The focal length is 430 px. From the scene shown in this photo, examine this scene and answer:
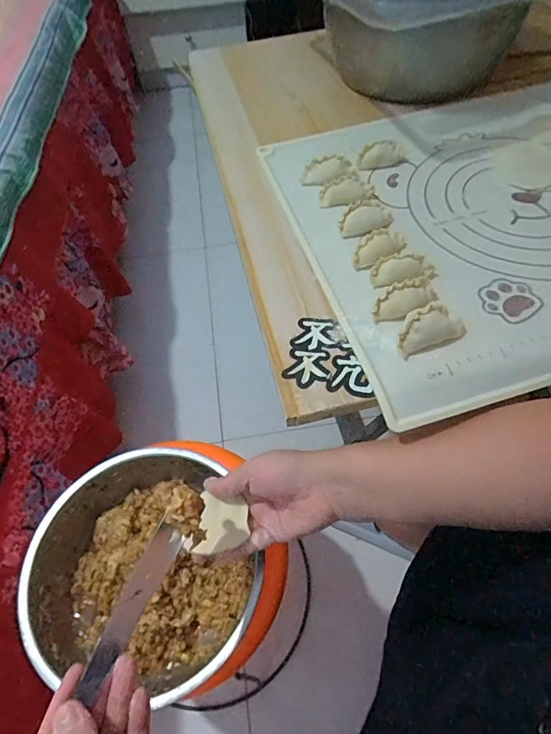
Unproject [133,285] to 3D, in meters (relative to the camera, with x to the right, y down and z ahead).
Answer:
(-0.354, -0.202, 1.082)

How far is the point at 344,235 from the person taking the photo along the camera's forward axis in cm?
44.1

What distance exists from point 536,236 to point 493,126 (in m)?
0.19

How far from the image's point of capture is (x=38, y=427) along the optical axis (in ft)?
2.03

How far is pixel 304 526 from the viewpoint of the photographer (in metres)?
0.35

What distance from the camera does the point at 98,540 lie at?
1.582 ft

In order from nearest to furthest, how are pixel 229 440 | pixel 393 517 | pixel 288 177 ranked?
1. pixel 393 517
2. pixel 288 177
3. pixel 229 440

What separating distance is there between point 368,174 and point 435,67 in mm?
230

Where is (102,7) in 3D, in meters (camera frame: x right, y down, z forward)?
(-0.574, -1.194, 1.442)

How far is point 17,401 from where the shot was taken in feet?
1.93

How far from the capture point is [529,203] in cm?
45.2

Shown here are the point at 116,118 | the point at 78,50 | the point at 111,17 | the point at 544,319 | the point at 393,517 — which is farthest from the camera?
the point at 111,17

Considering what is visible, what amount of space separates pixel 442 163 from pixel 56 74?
2.881 ft

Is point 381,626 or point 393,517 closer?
point 393,517

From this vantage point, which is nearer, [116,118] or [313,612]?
[313,612]

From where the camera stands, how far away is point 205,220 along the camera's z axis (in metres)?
1.30

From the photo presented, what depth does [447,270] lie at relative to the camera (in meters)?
0.40

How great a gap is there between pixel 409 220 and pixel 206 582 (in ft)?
1.43

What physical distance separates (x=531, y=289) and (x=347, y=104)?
38.7cm

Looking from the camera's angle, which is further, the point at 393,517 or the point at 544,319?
the point at 544,319

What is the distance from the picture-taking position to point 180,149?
1.48 meters

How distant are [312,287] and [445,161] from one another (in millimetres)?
246

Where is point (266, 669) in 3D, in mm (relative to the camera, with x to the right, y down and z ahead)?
(-14, 473, 680)
